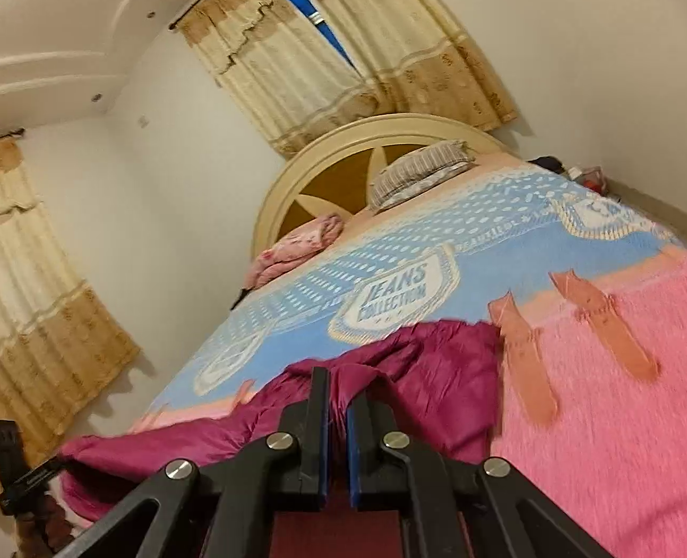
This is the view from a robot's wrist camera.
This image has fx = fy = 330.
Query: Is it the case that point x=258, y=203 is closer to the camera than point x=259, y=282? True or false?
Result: False
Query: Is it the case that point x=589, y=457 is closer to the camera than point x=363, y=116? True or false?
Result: True
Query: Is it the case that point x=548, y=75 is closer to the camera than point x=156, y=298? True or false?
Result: True
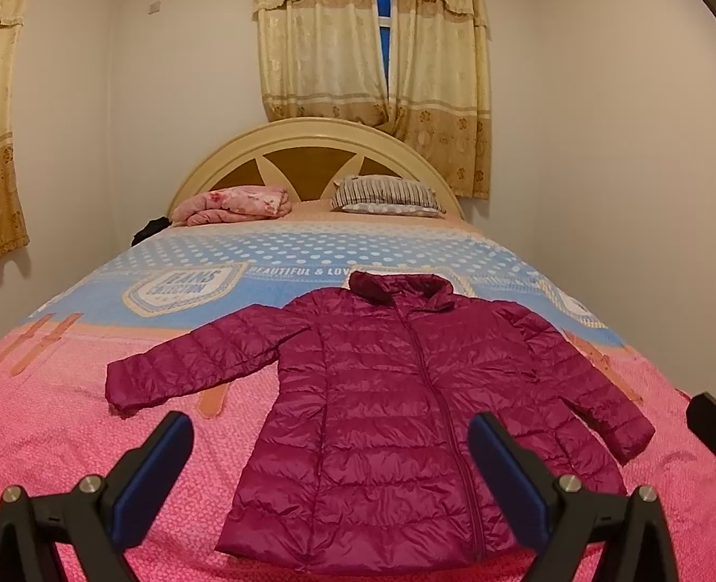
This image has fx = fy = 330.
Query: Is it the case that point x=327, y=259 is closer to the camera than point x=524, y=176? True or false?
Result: True
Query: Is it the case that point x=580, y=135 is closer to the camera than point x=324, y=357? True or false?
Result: False
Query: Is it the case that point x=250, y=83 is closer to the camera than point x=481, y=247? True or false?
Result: False
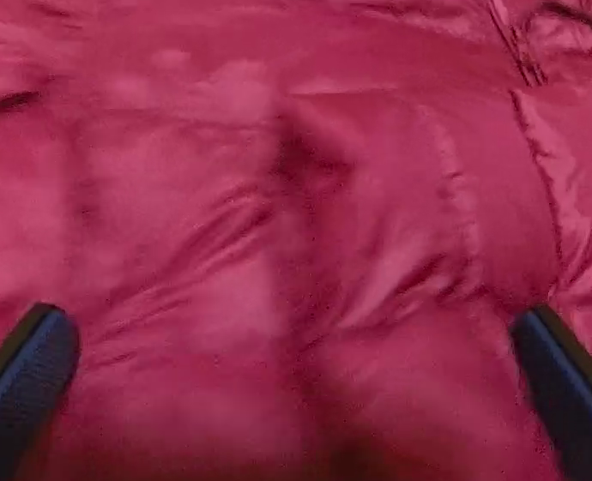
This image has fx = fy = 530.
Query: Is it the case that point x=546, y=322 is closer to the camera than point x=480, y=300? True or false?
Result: True
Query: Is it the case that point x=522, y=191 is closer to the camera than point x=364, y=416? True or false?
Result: False
